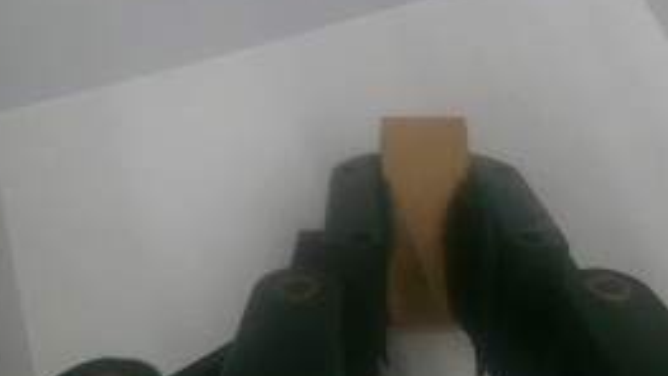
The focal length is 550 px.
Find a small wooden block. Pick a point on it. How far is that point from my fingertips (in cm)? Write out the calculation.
Where the fingertips would meet: pixel (418, 220), depth: about 11.2 cm
Small wooden block: pixel (422, 143), depth: about 9.6 cm
Forward = object depth - fingertip depth = 9.6 - 11.2 = -1.6 cm
Right of the fingertips: about -0.1 cm
Down from the fingertips: about -1.4 cm
Straight-line distance = sqrt(forward^2 + right^2 + down^2) = sqrt((-1.6)^2 + (-0.1)^2 + (-1.4)^2) = 2.1 cm
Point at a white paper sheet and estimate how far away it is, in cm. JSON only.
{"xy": [163, 168], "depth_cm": 11.5}
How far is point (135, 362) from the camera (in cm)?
6.3
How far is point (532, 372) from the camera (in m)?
0.079
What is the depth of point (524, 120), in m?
0.123
